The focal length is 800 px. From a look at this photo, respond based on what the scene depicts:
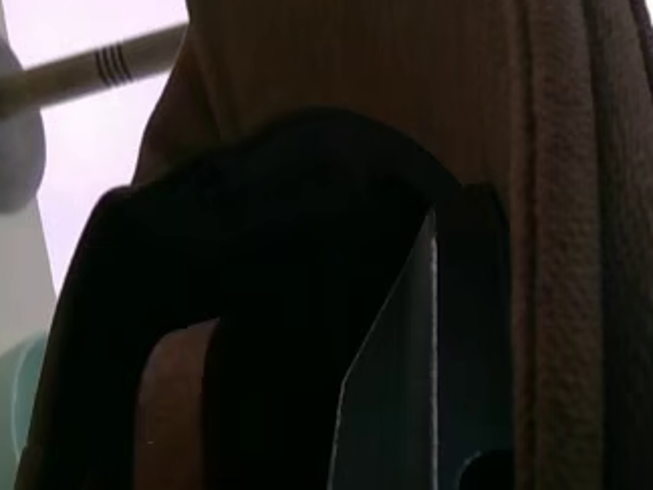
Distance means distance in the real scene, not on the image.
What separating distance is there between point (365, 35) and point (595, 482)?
2.75 inches

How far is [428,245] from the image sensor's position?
0.238 feet

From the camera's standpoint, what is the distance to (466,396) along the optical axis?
0.202 feet

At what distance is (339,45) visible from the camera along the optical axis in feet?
0.377

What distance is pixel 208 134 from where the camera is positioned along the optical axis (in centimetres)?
15.8

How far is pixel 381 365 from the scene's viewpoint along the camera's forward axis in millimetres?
64

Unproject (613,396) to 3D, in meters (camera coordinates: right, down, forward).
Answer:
(0.022, 0.011, 0.059)

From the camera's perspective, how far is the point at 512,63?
0.208 ft

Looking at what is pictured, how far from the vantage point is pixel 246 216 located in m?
0.141

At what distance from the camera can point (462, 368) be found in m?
0.063

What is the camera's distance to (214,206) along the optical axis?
14.6cm

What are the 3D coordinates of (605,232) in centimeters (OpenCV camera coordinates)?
(2.1, -0.1, 5.8)

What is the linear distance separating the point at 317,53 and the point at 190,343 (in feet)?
0.152

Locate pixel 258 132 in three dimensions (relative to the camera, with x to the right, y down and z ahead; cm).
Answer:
(-1.1, -1.9, 13.7)

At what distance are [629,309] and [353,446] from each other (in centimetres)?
2.3

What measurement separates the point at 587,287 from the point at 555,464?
0.013 meters
